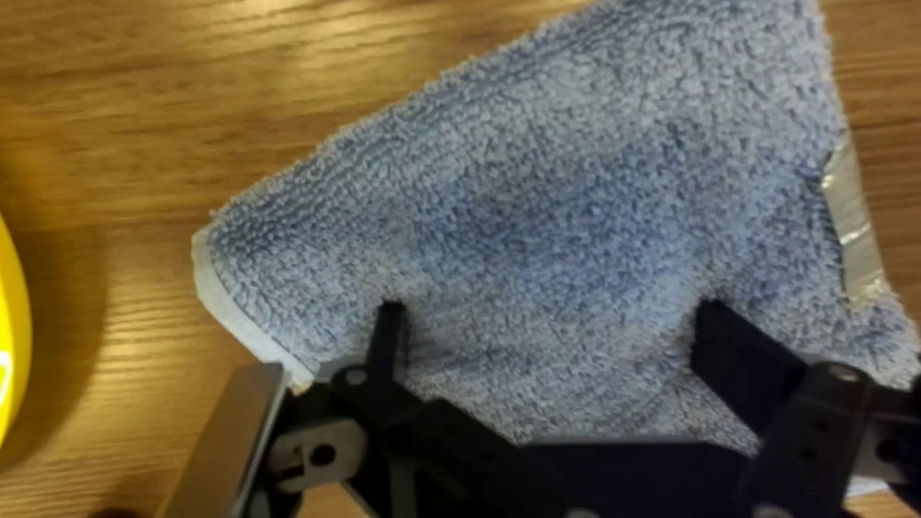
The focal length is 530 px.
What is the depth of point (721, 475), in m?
0.087
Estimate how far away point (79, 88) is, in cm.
15.1
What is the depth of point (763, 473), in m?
0.077
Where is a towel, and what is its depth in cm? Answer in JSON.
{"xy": [562, 201], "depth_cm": 14.9}
